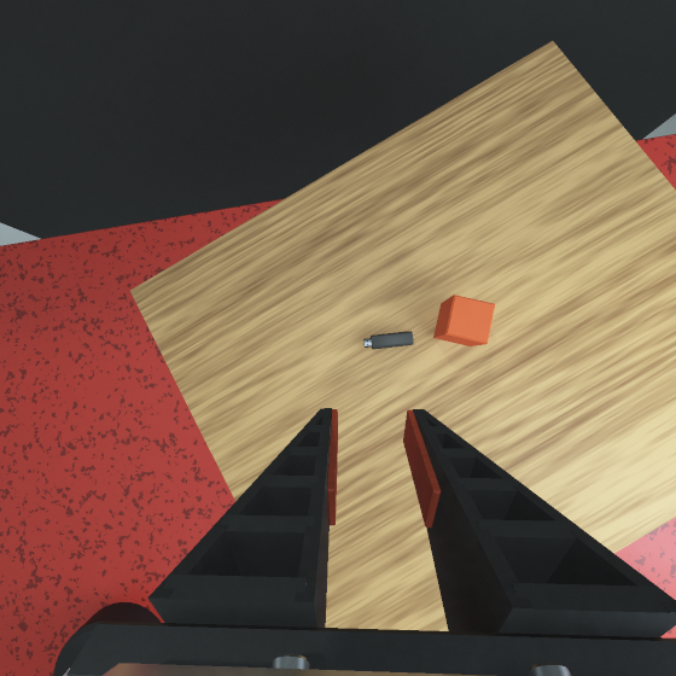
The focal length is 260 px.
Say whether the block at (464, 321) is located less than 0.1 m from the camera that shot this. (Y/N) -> N
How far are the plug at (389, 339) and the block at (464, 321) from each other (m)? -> 0.063
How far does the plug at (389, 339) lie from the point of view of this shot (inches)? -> 9.3
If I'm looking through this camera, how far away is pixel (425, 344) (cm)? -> 24.0
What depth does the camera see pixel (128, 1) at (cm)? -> 35.5
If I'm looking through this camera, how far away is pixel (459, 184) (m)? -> 0.253
